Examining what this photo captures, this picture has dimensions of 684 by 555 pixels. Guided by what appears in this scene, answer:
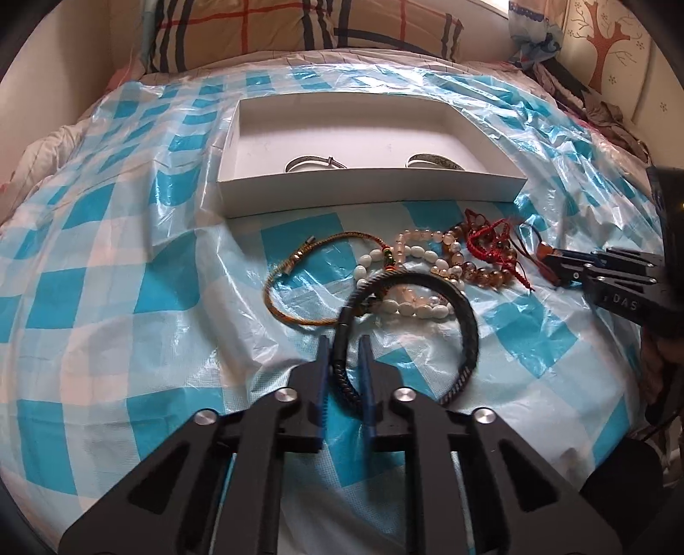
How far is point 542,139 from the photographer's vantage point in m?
0.337

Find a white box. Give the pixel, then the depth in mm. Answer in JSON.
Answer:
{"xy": [372, 194], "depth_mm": 197}

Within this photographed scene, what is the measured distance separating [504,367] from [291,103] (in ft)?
1.106

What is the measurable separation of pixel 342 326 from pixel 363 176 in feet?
0.371

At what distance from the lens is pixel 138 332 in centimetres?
12.1

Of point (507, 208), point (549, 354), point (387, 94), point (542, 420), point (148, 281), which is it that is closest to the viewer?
point (542, 420)

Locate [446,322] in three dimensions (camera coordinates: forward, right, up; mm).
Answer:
(142, 61, -26)

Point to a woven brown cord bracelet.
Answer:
(295,273)

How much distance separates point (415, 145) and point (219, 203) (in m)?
0.225

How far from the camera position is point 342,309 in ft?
0.430

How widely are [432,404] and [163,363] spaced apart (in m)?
0.127

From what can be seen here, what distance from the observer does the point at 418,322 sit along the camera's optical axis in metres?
0.142

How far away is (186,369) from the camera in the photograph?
0.363 ft

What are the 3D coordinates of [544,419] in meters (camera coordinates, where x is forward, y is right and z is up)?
(0.079, 0.093, -0.065)

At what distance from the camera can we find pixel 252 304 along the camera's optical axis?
0.128 metres

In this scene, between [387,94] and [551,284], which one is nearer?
[551,284]

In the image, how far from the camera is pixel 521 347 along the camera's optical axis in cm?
12.4

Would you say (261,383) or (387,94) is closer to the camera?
(261,383)

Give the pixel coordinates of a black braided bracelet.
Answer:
(464, 308)

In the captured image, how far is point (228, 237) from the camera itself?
158 mm
